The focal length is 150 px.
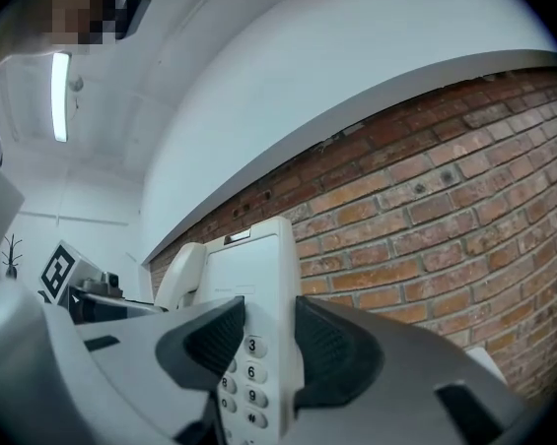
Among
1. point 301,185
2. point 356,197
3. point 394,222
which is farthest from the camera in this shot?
point 301,185

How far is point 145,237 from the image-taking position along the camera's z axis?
58.06 inches

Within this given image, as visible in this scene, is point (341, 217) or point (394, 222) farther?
point (341, 217)

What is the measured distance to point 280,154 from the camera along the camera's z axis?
438 mm

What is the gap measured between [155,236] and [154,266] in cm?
93.3

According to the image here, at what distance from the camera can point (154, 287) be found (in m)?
1.649

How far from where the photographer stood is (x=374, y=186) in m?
0.363

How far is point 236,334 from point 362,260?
372 millimetres

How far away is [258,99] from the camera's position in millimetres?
454

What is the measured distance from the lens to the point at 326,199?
1.436 feet

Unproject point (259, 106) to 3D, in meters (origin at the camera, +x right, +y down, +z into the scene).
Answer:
(-0.060, -0.407, 0.446)

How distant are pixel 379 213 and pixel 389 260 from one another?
122 millimetres

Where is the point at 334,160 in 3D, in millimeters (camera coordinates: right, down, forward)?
(174, -189, 431)

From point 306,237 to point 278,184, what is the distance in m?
0.223

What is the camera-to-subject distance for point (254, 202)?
0.607 metres

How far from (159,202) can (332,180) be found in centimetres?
142.9

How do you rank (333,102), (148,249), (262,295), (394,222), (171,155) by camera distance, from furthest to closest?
(148,249) → (171,155) → (394,222) → (333,102) → (262,295)

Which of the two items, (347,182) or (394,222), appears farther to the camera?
(347,182)

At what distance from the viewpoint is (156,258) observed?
1558 mm

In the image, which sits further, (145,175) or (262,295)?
(145,175)

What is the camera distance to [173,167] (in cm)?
96.5

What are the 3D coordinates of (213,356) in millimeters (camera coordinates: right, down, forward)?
(-34, 73, 59)

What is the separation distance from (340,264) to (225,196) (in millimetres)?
508
